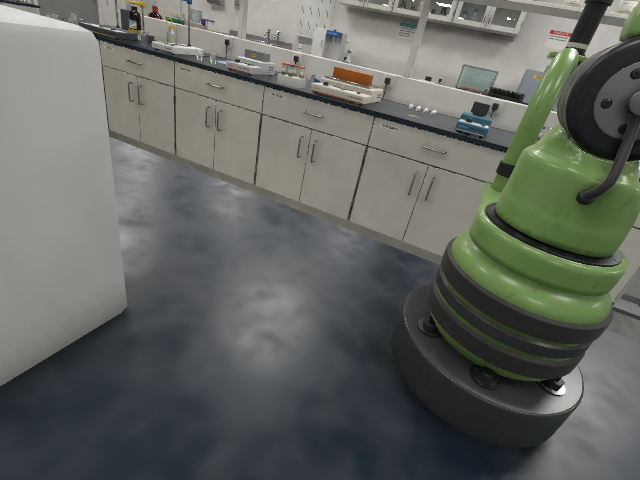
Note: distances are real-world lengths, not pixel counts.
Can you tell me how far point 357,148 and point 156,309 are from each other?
73.08 inches

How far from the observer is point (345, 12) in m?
4.95

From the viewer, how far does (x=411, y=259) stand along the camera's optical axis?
56.1 centimetres

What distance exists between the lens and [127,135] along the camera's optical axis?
2868mm

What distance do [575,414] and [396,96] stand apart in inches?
95.95

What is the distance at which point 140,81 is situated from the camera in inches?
102.11

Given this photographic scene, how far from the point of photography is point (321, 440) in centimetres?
27.9

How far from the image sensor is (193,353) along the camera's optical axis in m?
0.33

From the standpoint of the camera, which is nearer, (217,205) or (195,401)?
(195,401)

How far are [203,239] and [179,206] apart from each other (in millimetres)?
108

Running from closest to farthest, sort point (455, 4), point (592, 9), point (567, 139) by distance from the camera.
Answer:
point (567, 139), point (592, 9), point (455, 4)

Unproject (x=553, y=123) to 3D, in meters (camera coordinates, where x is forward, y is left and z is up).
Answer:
(2.134, -1.427, 0.712)

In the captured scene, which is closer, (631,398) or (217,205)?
(631,398)

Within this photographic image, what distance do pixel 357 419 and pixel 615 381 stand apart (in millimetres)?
326

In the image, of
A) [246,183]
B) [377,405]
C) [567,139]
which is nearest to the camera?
[567,139]

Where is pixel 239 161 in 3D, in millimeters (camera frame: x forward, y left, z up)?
(2479, 572, 557)

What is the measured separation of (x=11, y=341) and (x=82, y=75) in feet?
0.67

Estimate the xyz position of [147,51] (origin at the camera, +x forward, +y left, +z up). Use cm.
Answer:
(243.9, 120.5, 131.7)

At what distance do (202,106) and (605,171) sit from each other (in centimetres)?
258.1

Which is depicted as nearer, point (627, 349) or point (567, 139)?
point (567, 139)

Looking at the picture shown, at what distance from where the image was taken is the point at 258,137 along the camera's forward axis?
92.20 inches

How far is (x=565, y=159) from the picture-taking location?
0.25 metres

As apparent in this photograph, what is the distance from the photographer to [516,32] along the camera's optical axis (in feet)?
13.10
